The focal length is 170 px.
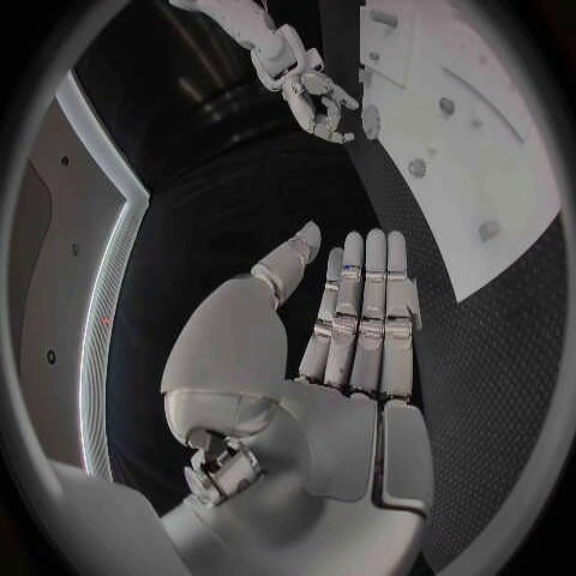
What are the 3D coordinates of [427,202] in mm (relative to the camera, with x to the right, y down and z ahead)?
(211, -106, 186)

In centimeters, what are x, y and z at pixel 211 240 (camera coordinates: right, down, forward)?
(-44.2, -21.5, 84.8)

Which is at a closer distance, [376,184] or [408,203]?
[408,203]

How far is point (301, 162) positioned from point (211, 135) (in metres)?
0.79

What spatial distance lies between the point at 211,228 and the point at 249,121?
0.80m

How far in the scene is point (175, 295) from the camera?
0.77m

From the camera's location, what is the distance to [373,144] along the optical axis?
31.1 cm

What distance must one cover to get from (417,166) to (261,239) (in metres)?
0.70

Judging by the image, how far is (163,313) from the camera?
29.22 inches

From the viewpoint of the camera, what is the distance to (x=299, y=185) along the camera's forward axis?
88.1 cm

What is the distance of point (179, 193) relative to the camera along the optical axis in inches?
44.46

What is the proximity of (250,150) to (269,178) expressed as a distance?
1.414ft

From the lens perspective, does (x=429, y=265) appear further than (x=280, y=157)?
No

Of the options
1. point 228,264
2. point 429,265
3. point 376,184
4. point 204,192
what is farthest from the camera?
point 204,192

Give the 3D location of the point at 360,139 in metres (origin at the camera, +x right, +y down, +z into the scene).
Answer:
(0.202, -0.343, 0.374)

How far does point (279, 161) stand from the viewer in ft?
3.31

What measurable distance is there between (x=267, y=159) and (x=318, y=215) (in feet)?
2.01

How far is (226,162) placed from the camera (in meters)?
1.14

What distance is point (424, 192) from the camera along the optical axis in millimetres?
189

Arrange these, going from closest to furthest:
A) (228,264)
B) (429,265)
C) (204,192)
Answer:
1. (429,265)
2. (228,264)
3. (204,192)

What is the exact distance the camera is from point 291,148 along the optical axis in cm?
105.2

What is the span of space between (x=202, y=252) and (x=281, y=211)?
18.68 inches

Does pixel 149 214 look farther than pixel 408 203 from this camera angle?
Yes
